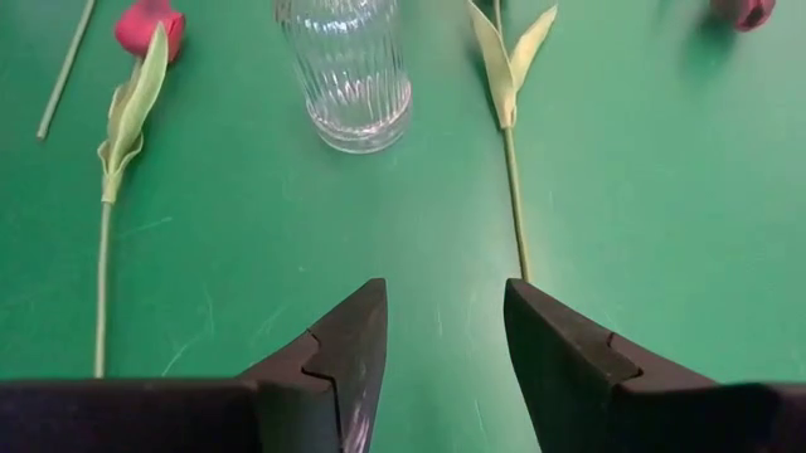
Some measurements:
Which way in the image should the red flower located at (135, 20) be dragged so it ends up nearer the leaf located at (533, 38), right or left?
right
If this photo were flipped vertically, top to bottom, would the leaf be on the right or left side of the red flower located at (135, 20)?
right
